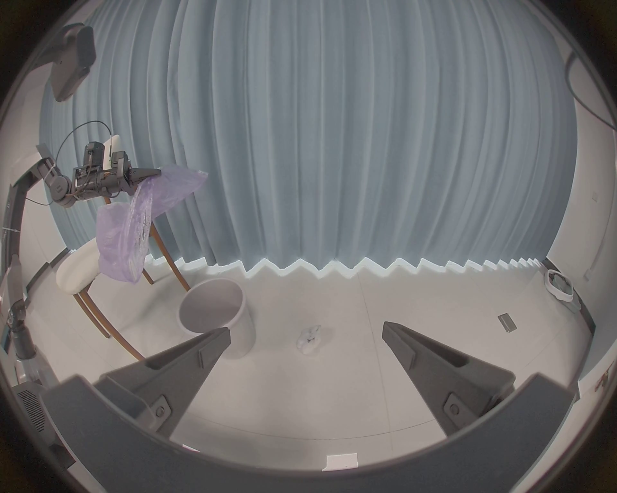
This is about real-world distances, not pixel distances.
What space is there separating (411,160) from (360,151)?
22.2 centimetres

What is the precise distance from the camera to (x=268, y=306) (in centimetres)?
72.9

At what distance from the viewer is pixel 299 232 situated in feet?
2.888

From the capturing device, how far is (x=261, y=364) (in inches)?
20.03

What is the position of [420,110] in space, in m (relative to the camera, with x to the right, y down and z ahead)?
(0.428, -0.526, 0.442)

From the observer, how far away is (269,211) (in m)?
0.747

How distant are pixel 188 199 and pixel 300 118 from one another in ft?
2.057

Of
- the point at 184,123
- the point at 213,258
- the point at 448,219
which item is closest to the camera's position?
the point at 184,123

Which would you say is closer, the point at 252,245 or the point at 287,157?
the point at 287,157

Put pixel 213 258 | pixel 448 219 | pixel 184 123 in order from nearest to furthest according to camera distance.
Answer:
pixel 184 123 < pixel 448 219 < pixel 213 258

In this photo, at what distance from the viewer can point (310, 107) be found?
1.665 feet

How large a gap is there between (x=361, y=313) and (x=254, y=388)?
0.516 metres

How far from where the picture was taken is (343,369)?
492mm

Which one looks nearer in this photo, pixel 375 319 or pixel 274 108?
pixel 274 108

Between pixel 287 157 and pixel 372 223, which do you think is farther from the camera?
pixel 372 223

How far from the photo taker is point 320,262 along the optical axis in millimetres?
859

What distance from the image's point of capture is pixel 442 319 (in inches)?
23.78

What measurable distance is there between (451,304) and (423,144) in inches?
30.44

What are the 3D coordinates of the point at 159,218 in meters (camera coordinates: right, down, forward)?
(-0.864, -0.176, 0.760)

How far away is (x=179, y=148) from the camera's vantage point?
0.548 m

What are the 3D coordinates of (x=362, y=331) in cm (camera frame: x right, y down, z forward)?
(21.9, 33.4, 61.1)

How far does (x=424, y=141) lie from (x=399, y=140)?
11.5cm

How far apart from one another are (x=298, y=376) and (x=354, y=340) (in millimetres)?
252
